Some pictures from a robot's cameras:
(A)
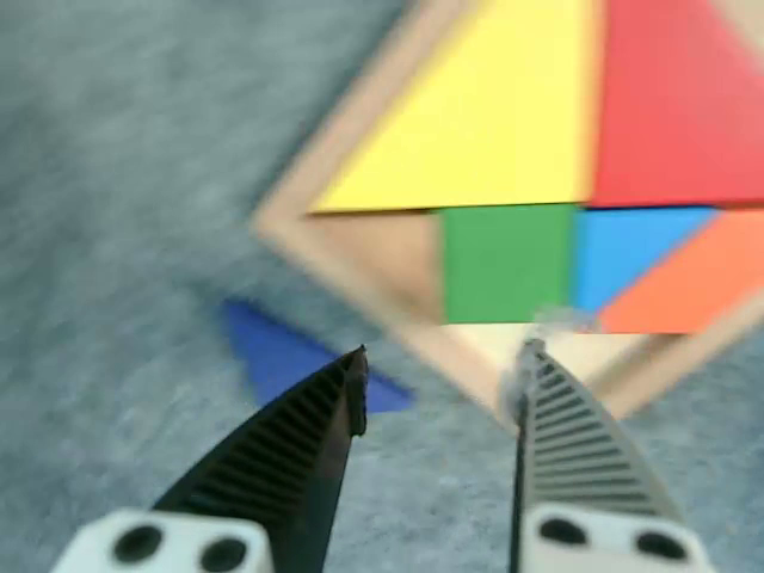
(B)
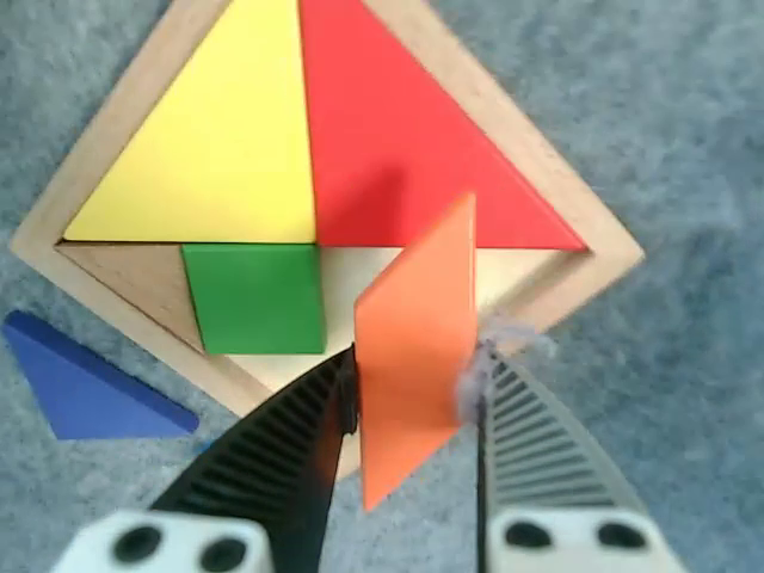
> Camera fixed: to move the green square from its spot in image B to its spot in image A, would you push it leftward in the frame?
No.
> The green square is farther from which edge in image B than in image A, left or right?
Right.
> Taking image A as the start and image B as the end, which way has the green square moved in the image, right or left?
Left.
